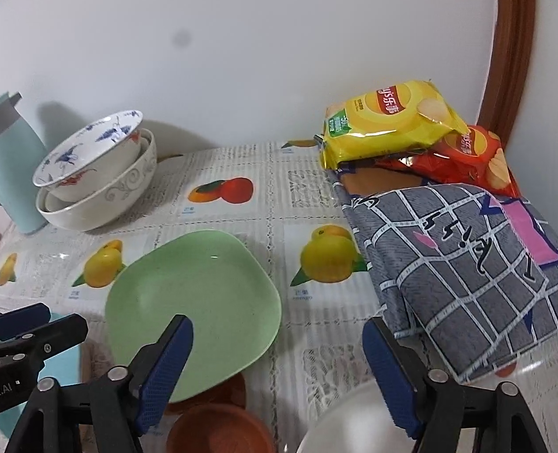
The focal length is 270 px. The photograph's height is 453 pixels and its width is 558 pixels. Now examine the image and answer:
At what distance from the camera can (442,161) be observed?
0.945ft

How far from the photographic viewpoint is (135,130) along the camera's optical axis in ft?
0.931

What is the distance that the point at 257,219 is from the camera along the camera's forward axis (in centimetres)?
29.6

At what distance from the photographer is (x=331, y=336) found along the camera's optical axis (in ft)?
0.659

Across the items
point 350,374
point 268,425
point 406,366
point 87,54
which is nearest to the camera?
point 406,366

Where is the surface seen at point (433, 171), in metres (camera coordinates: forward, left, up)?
(0.299, -0.194, 0.072)

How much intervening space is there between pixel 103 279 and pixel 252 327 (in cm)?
17.4

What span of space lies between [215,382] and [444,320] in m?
0.156

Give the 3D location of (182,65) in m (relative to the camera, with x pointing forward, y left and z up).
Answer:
(0.332, 0.140, 0.240)

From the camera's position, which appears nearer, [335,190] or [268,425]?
[268,425]

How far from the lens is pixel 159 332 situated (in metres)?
0.208

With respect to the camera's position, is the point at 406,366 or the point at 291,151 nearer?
the point at 406,366

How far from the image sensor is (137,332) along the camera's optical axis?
8.16 inches

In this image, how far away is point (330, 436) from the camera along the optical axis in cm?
11.3

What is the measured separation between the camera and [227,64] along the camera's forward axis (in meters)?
0.342

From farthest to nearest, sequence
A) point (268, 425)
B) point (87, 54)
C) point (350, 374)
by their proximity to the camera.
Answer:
point (87, 54) > point (350, 374) > point (268, 425)

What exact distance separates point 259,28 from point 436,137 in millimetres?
274

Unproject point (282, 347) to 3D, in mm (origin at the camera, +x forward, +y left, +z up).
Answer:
(197, -2, -94)

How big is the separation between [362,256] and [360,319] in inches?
2.49

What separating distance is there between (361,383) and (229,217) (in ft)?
0.704

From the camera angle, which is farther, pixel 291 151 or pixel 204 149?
pixel 204 149

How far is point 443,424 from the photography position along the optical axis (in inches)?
1.86

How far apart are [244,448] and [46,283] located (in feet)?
1.010
